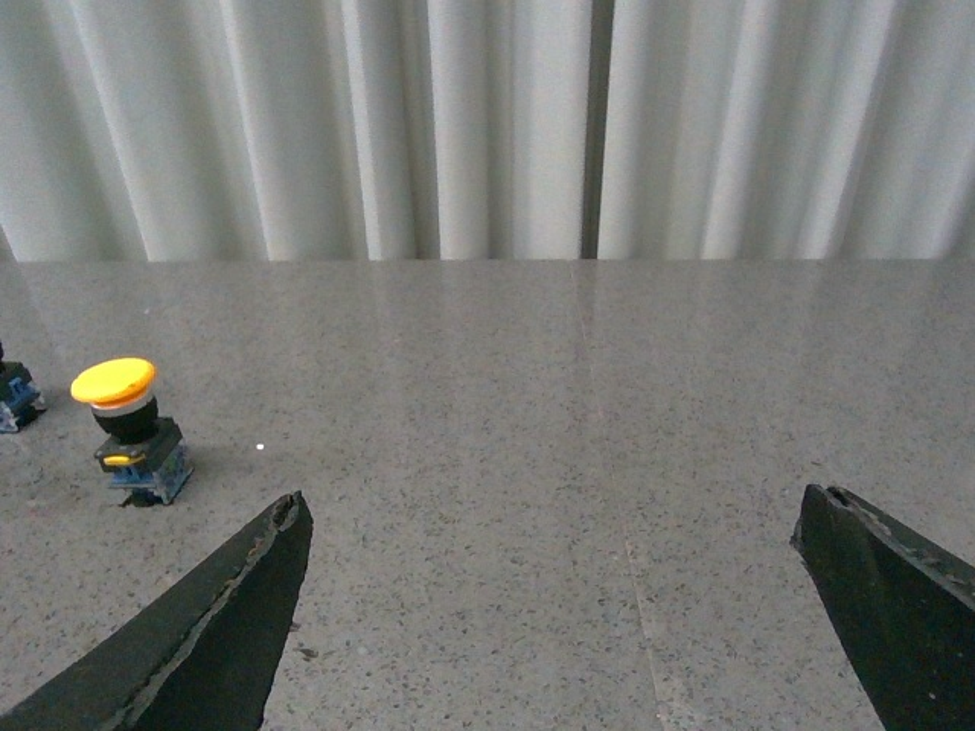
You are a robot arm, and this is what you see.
Q: Horizontal alignment with the round yellow mushroom cap at (130, 434) requires moving which way, left or right?
A: left
Q: gripper pushed 10cm where it points... still short of the round yellow mushroom cap at (130, 434)?
A: yes
